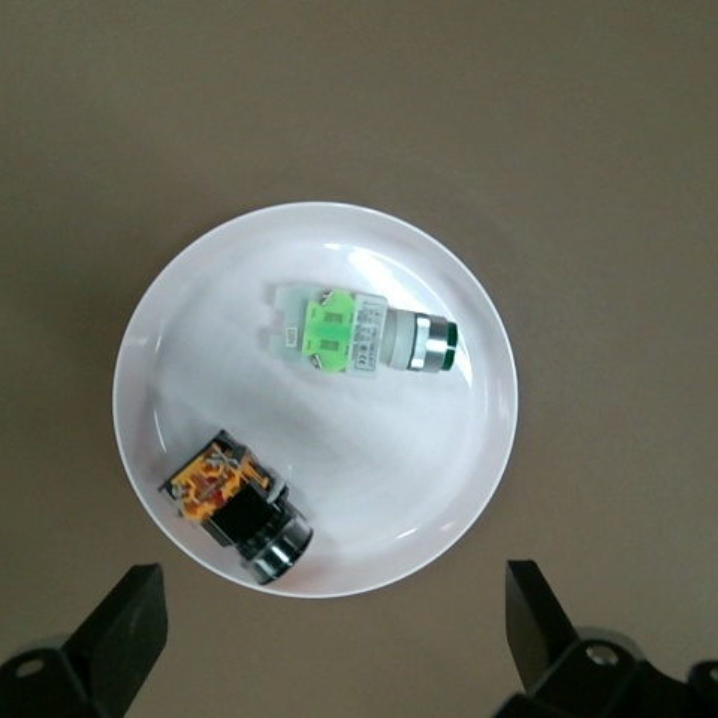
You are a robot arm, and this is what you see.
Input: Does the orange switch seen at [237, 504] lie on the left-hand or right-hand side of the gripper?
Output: left
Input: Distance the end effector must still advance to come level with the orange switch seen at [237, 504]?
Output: Around 9.2 centimetres to go.
